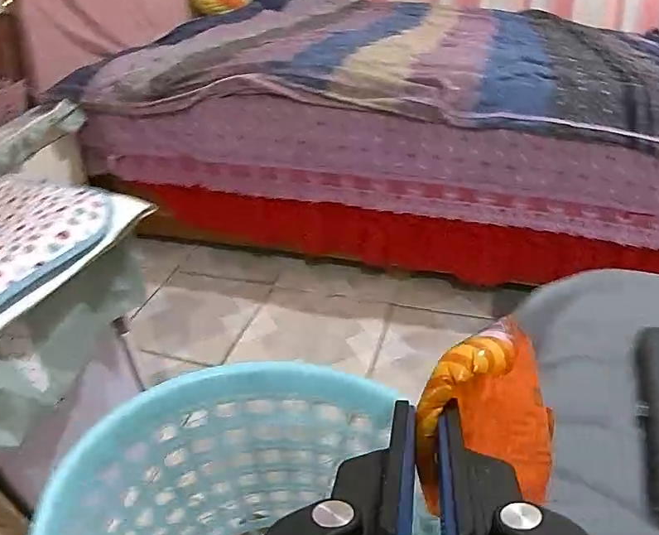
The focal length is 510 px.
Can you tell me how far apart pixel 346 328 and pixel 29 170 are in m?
0.882

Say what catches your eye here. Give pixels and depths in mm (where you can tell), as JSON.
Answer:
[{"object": "orange plastic wrapper", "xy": [504, 402], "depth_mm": 126}, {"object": "bed", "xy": [467, 137], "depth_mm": 978}, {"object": "light blue mesh basket", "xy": [111, 485]}]

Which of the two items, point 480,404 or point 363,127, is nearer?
point 480,404

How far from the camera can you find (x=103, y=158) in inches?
50.91

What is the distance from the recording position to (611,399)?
284 mm

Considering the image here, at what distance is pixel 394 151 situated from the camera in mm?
1047

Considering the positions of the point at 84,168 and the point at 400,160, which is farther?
the point at 84,168

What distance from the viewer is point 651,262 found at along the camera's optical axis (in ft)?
3.145

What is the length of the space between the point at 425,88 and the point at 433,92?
0.020 meters

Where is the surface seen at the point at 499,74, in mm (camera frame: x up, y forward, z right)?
(415, 989, 345)

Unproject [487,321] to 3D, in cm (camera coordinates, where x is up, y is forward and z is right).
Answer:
(-12.2, 111.0, 35.3)

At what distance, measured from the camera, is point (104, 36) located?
1458 millimetres

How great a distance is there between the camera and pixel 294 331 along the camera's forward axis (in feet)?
3.690

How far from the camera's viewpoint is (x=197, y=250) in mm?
1426

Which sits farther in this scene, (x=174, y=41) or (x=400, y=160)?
(x=174, y=41)

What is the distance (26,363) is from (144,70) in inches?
36.89

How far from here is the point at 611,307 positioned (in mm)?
352

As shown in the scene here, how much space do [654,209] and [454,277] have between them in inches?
20.46
